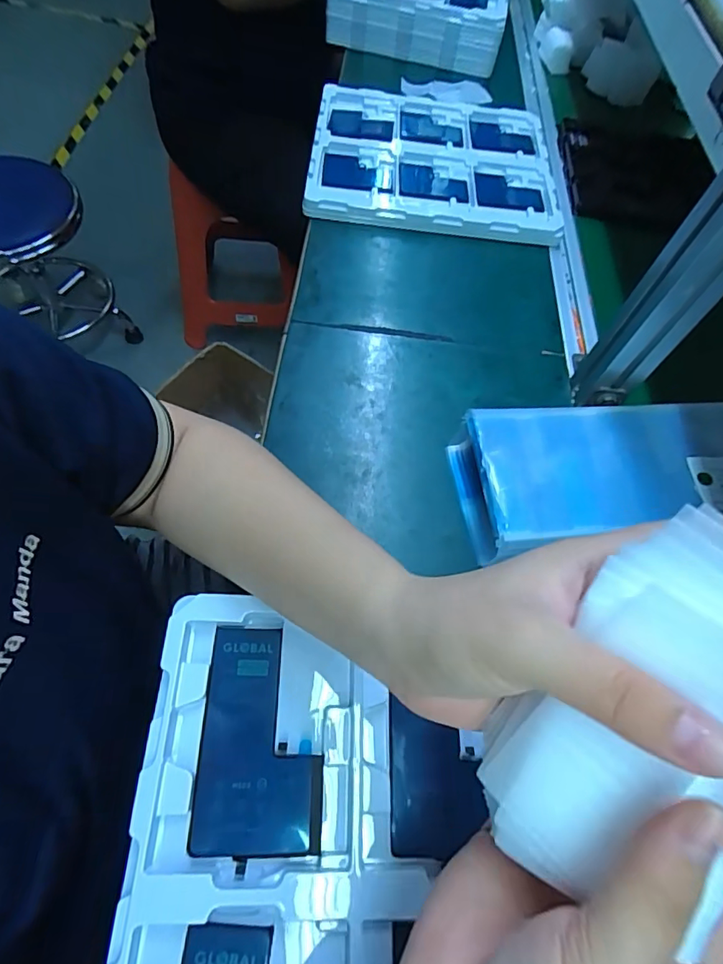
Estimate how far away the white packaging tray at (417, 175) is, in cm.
65.2
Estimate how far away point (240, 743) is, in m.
0.261
